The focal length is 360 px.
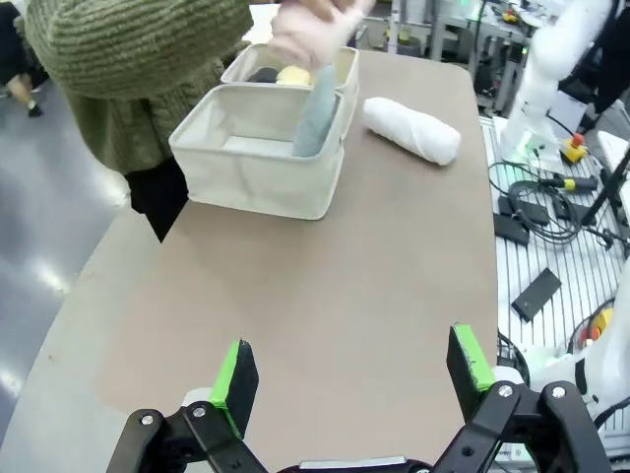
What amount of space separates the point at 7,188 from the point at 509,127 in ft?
11.000

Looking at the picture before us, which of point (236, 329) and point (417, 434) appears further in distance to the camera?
point (236, 329)

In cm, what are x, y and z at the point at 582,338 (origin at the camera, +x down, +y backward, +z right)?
(20.9, -58.5, 57.2)

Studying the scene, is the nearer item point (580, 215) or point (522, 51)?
point (580, 215)

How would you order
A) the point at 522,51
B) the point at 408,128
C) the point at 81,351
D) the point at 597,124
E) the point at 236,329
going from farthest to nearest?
the point at 597,124
the point at 522,51
the point at 81,351
the point at 408,128
the point at 236,329

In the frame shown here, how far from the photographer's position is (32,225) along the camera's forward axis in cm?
186.6

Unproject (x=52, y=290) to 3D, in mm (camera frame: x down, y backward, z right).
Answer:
(273, -1571, -1429)

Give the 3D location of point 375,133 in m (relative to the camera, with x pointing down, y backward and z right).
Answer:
(-0.246, -0.790, 0.143)

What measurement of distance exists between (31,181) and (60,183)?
0.411 m

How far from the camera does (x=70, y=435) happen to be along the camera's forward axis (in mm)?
1116

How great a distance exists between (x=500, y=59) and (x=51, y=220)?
3.634m

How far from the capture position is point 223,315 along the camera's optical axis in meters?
0.532

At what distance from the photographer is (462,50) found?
2.864 m

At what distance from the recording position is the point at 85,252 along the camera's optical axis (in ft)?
5.633

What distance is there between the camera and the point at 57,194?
202.6 centimetres

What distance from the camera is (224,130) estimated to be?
0.763 m

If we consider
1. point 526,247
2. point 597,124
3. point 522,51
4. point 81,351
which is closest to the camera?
point 526,247

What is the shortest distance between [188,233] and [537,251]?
795 mm

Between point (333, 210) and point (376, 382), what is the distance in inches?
12.57

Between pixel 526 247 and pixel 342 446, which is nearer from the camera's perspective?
pixel 342 446

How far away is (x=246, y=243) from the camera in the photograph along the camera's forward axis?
24.09 inches

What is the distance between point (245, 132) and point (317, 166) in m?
0.311

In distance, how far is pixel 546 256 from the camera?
2.459 ft
